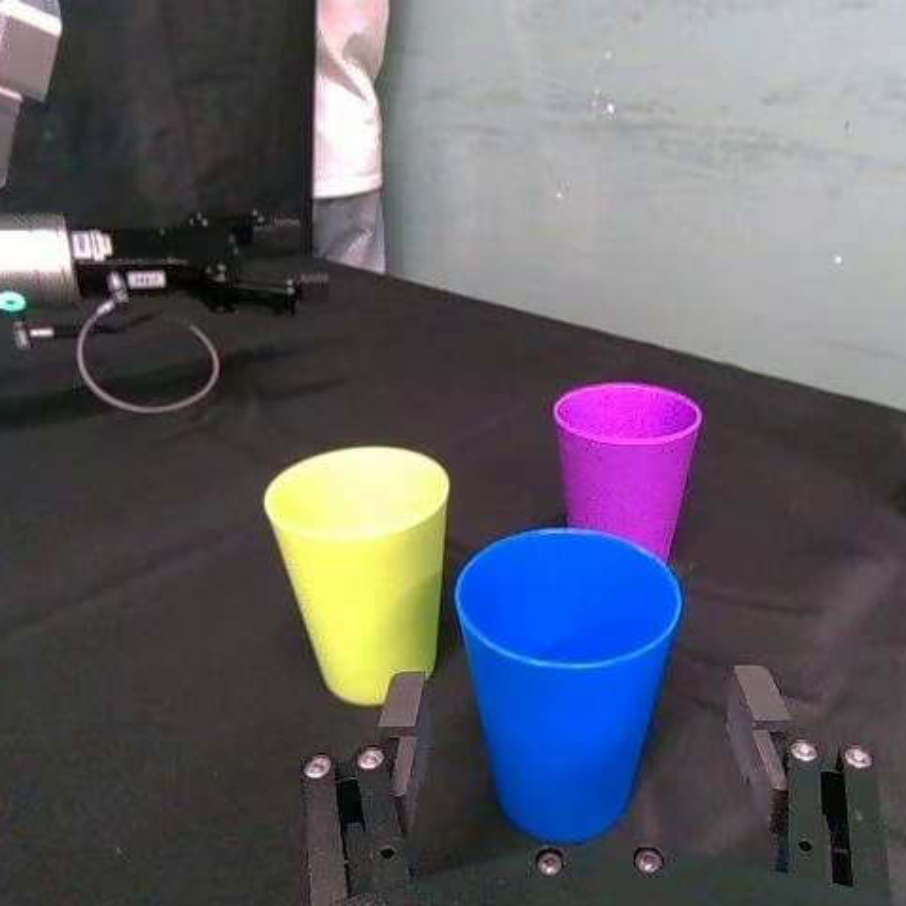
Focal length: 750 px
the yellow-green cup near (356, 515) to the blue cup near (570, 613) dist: 97 millimeters
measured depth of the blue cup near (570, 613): 247 millimeters
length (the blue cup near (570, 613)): 93 millimeters
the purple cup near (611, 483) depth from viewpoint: 307 millimeters
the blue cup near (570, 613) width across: 53 millimeters
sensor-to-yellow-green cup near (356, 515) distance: 291 millimeters
